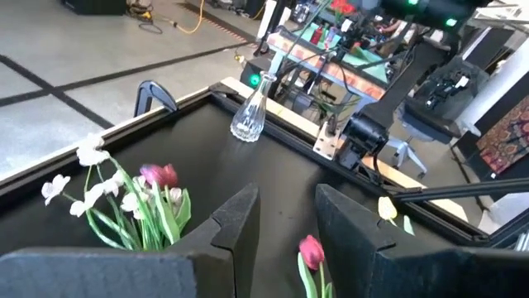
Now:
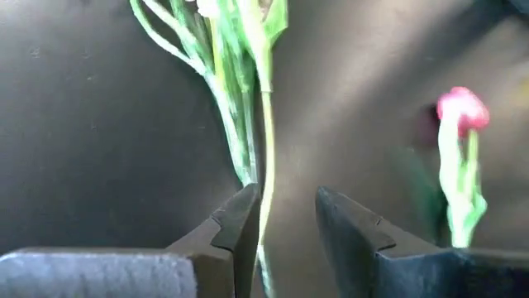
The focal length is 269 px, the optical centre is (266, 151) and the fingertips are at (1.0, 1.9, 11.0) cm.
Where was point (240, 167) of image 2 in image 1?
out of view
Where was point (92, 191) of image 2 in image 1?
out of view
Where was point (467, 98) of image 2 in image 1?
[312, 242]
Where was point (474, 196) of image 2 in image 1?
out of view
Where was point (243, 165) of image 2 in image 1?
out of view
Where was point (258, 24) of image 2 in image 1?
[171, 218]
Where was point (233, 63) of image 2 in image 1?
[155, 246]
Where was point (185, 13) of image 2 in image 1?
[124, 219]
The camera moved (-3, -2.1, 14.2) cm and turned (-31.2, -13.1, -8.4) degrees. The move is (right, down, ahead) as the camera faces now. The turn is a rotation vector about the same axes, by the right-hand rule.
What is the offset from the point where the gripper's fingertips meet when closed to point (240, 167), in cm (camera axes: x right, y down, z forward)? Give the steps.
In image 1: out of view, so can't triangulate
Depth: about 18.1 cm
Right of the camera = (x - centre x) * depth / focal length = (240 - 266) * 18.1 / 269 = -1.7 cm
Down from the camera = (y - centre y) * depth / focal length = (167 - 151) * 18.1 / 269 = 1.1 cm
From the fingertips = (right, down, depth) - fingertips = (-1.7, 1.1, 18.1) - (1.0, 1.9, 11.0) = (-2.7, -0.8, 7.1) cm
Between the fingers? no
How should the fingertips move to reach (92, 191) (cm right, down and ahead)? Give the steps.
In image 1: out of view, so can't triangulate
Depth: about 16.0 cm
Right of the camera = (x - centre x) * depth / focal length = (92 - 266) * 16.0 / 269 = -10.3 cm
Down from the camera = (y - centre y) * depth / focal length = (191 - 151) * 16.0 / 269 = 2.4 cm
From the fingertips = (right, down, depth) - fingertips = (-10.3, 2.4, 16.0) - (1.0, 1.9, 11.0) = (-11.3, 0.5, 5.0) cm
Between the fingers? no
